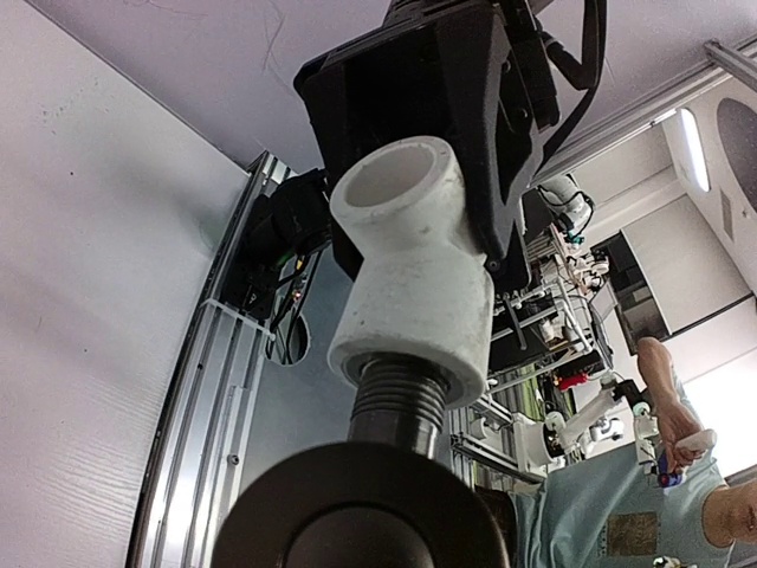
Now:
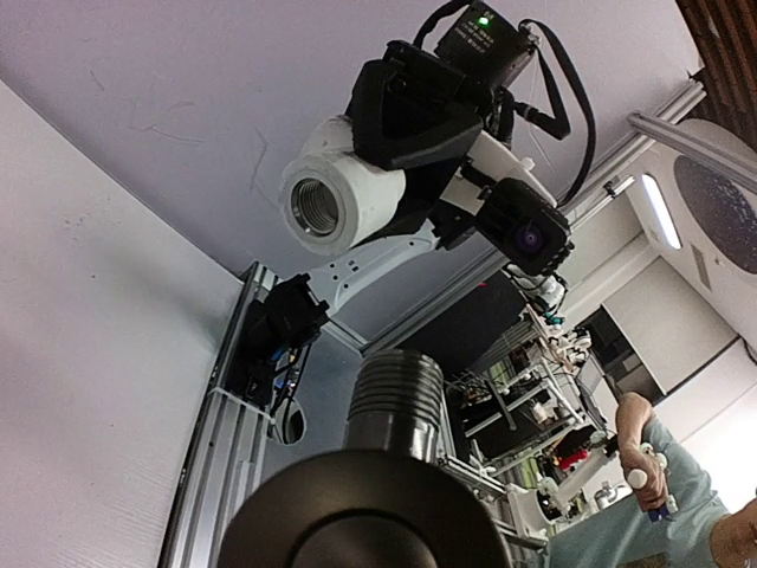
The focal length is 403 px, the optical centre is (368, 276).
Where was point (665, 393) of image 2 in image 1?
[671, 333]
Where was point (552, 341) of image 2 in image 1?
[570, 261]
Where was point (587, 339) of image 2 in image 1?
[605, 264]
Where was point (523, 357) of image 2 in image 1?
[537, 272]
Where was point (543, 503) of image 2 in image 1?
[548, 439]
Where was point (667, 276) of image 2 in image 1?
[690, 215]
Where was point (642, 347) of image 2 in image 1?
[655, 281]
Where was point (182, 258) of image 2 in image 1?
[180, 147]
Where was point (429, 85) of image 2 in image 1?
moved
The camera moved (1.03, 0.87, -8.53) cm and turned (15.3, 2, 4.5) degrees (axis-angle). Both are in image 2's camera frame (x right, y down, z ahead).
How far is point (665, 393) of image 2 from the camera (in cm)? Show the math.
In image 1: (671, 333)
Lens distortion: too large to triangulate
Estimated depth ≈ 375.6 cm
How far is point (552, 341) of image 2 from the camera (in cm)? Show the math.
In image 1: (570, 261)
Lens distortion: too large to triangulate
Estimated depth ≈ 265.2 cm
